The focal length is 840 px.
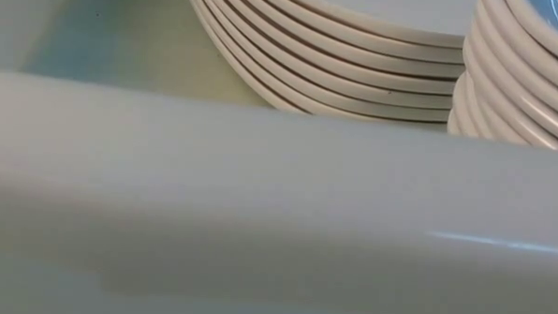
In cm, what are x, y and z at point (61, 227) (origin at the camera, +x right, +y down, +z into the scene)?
(-2.8, 0.9, 10.9)

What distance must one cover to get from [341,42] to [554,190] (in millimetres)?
216

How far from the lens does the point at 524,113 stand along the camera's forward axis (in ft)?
0.673

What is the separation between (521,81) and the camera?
0.663 feet

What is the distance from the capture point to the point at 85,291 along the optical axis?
0.486 ft

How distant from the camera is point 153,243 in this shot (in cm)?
10.9

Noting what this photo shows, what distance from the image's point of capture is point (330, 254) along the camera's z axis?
107 mm

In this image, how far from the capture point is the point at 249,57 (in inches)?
14.10

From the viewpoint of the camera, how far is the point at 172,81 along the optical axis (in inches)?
16.38

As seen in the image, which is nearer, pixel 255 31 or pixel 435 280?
pixel 435 280

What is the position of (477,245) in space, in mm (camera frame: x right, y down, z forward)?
(25, 11, 106)

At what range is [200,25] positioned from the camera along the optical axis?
1.523 ft

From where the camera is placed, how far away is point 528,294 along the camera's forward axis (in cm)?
10.8

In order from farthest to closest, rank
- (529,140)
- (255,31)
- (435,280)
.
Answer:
(255,31) → (529,140) → (435,280)

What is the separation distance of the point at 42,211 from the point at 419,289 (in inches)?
1.95

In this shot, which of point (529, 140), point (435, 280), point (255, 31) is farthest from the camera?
point (255, 31)

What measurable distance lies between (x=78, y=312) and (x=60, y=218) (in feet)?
0.162

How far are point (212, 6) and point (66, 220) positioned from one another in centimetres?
27.4

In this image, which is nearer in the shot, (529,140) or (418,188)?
(418,188)

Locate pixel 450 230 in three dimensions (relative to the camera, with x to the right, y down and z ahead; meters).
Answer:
(0.022, 0.009, 0.107)

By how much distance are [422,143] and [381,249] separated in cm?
2.0

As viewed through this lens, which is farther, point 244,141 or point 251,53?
point 251,53

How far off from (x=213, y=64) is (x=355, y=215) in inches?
13.09
